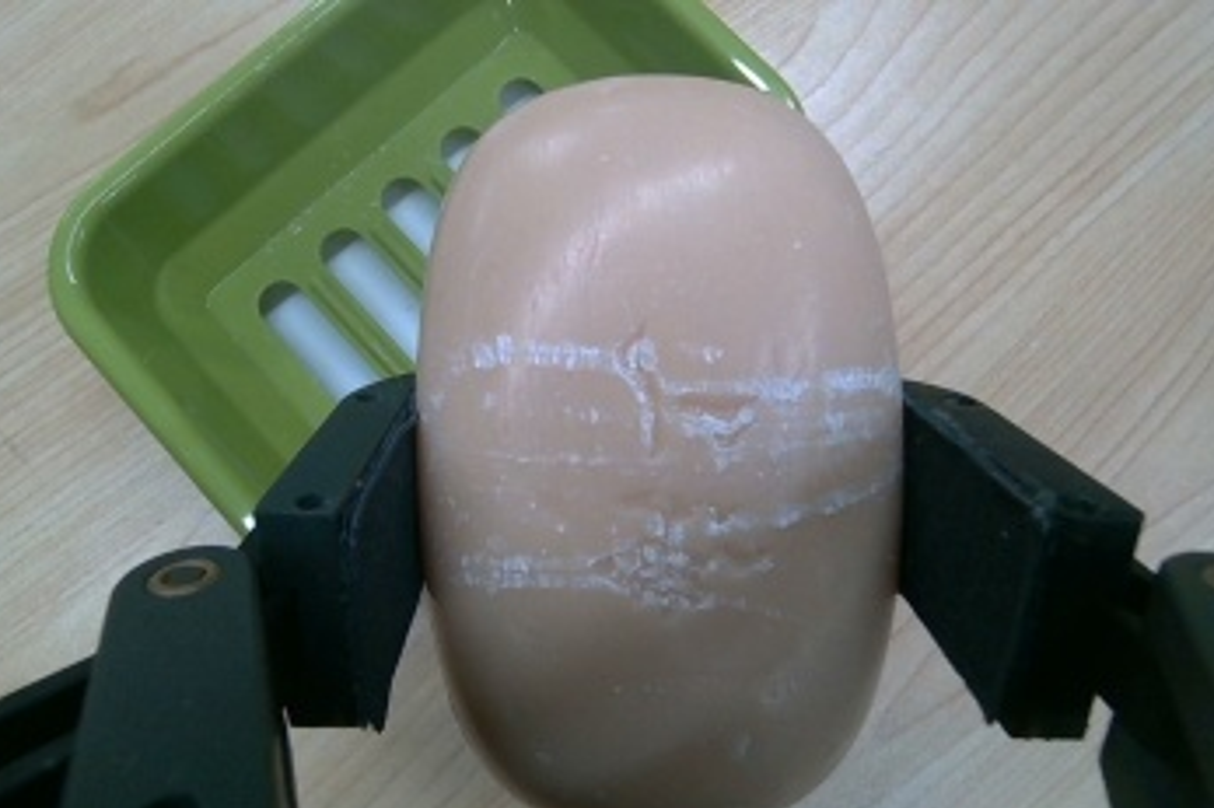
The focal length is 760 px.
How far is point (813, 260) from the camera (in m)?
0.077
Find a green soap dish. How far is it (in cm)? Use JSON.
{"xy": [239, 246], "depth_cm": 16.2}
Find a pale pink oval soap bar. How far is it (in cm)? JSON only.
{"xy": [662, 386], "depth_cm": 7.2}
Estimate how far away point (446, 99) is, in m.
0.171
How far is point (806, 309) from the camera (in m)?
0.075
